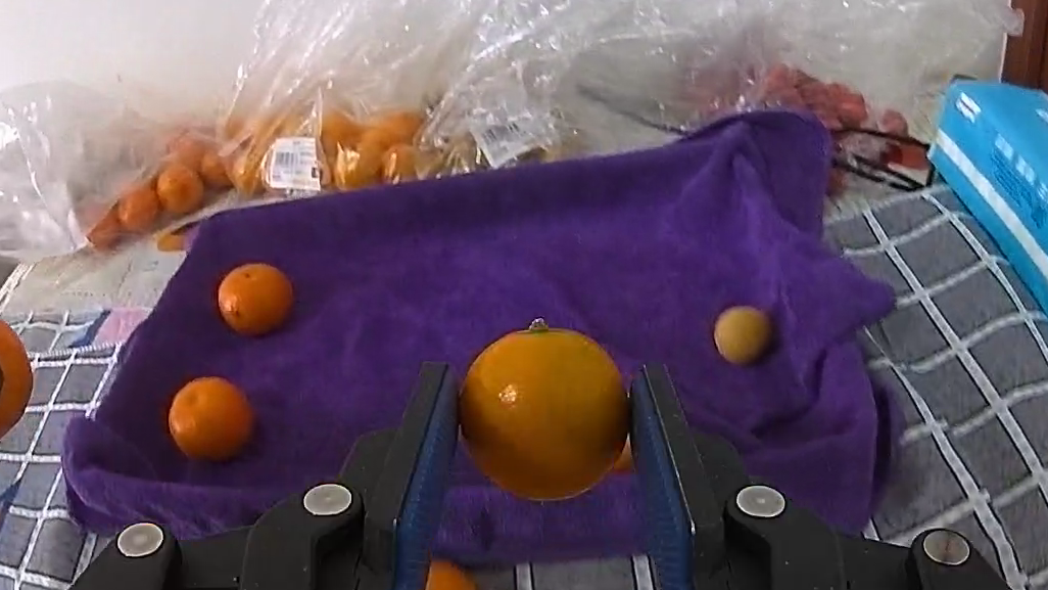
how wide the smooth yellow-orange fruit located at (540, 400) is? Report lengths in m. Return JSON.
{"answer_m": 0.030}
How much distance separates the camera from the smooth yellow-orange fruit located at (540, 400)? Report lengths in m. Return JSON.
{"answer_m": 0.105}
